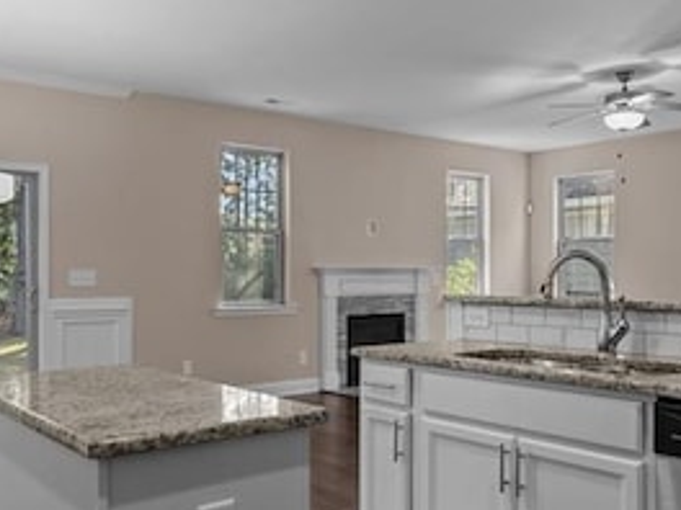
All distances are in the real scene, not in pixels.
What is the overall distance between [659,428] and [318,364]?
5496 millimetres

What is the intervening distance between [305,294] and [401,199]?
169cm

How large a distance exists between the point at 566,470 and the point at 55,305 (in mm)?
4431

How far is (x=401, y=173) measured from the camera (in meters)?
8.25

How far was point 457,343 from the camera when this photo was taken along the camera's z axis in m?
3.13

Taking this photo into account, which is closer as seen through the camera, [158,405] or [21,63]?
[158,405]

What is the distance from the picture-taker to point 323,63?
555 cm

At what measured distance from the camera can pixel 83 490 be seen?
1.29 meters

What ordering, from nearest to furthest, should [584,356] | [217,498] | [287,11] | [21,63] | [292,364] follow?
[217,498]
[584,356]
[287,11]
[21,63]
[292,364]

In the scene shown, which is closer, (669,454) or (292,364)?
(669,454)

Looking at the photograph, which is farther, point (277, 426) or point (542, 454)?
point (542, 454)

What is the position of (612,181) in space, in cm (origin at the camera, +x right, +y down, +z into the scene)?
(317, -86, 904)

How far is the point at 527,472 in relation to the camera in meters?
2.33

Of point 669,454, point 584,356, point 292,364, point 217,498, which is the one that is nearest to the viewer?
point 217,498

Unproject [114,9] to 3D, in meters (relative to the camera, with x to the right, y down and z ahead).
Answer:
(-1.33, -1.43, 4.25)

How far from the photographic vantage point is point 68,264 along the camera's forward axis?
5700mm

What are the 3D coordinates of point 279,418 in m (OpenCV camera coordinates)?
(-0.12, 0.32, 1.44)

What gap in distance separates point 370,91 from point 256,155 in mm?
1331

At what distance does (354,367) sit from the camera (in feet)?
24.4

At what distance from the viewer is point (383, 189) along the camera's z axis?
8062mm

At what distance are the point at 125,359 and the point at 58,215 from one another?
132 centimetres

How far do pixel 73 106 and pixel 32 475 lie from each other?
4821 millimetres

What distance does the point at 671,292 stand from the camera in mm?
8440
